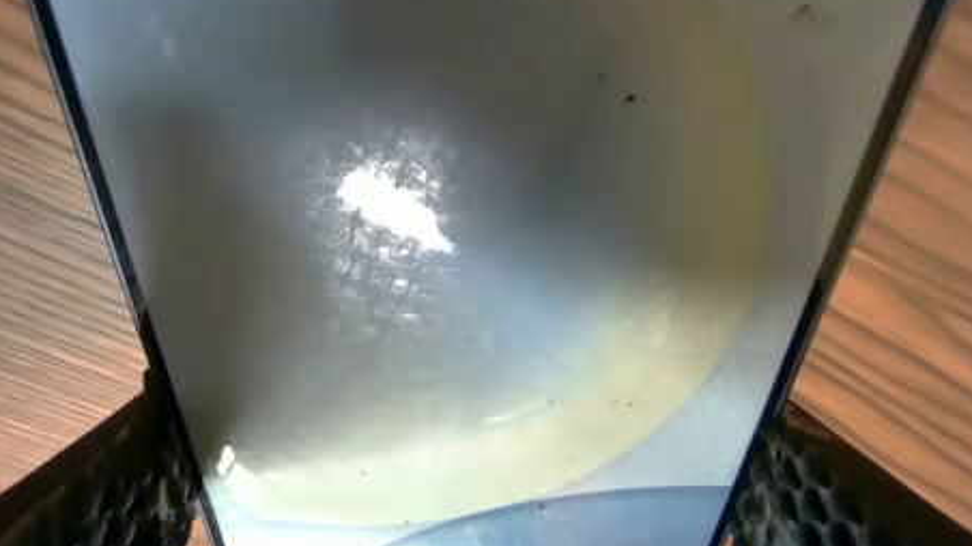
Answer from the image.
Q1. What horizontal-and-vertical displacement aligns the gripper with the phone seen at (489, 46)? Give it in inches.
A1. 0.1 to the right, 2.2 up

